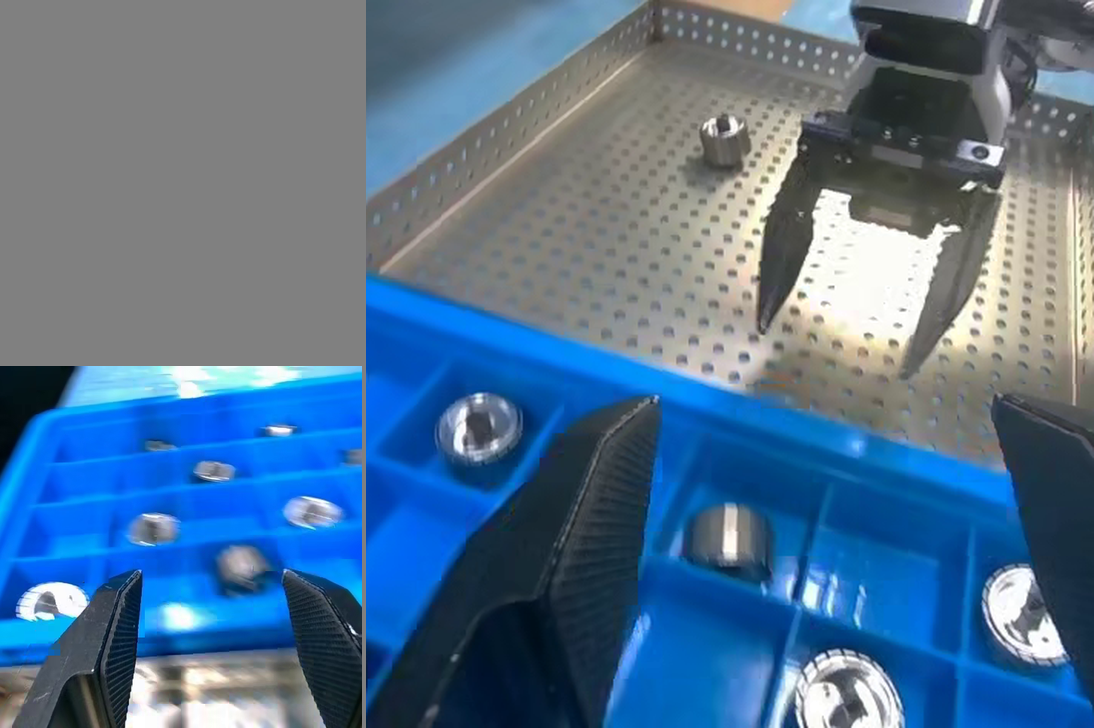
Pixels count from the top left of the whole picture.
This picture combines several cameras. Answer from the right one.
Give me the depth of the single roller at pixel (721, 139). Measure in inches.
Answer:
16.4 inches
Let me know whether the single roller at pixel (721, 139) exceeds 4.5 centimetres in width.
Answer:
no
